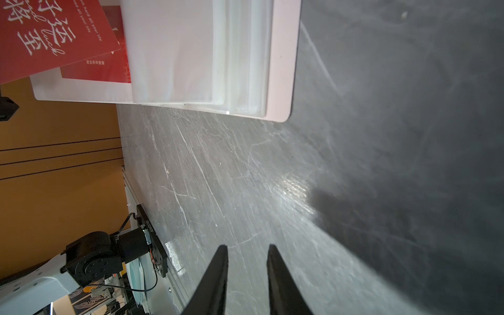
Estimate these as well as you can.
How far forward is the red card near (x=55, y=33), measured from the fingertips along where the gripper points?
17.6 cm
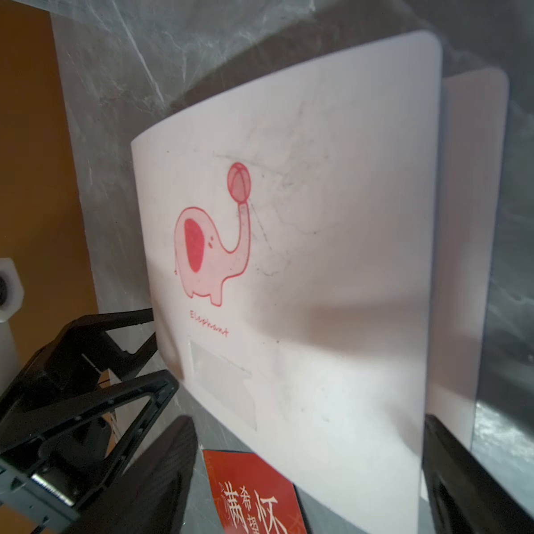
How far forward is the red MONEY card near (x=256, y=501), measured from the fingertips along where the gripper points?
6.4 cm
